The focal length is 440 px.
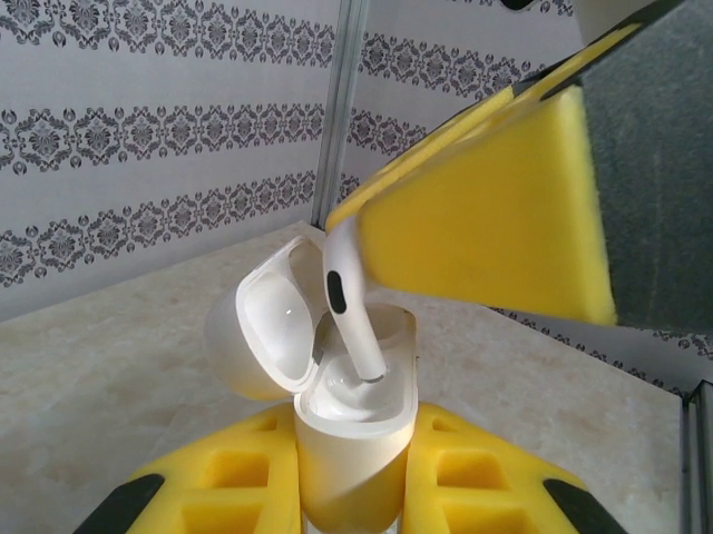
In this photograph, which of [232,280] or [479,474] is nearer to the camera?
[479,474]

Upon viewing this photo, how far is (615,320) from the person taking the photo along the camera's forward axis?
0.06 metres

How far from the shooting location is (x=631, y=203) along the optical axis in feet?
0.20

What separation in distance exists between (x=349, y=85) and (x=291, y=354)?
84.4 centimetres

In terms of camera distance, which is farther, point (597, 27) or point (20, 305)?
point (20, 305)

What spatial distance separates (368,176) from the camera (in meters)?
0.89

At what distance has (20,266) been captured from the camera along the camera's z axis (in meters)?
0.52

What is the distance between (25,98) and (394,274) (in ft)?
1.83

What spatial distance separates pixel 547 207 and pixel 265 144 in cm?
76.3

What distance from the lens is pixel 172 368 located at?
49.5 centimetres

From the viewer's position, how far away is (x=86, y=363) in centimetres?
48.0

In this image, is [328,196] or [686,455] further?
[328,196]

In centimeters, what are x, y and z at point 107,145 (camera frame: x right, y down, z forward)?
(-30.8, -16.0, 55.3)

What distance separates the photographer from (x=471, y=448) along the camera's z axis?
2.81 inches

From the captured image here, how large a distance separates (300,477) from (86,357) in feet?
1.66

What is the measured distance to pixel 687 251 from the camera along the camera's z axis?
64mm

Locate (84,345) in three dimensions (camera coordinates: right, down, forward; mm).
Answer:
(-307, 87, 504)

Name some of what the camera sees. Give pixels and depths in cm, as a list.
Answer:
- white case (354, 427): 7.0 cm
- white earbud (347, 294): 8.0 cm
